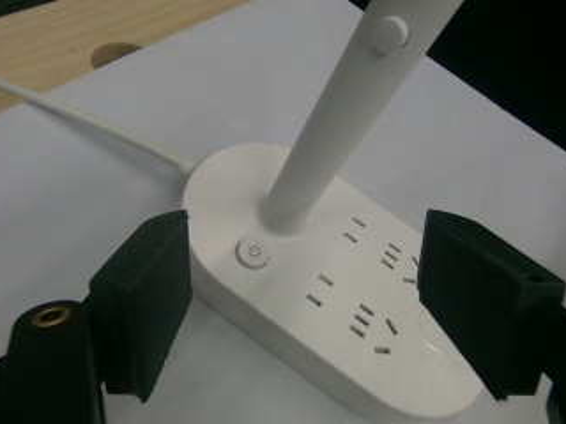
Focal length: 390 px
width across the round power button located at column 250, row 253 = 0.6 in
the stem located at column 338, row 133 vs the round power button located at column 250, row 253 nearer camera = the stem
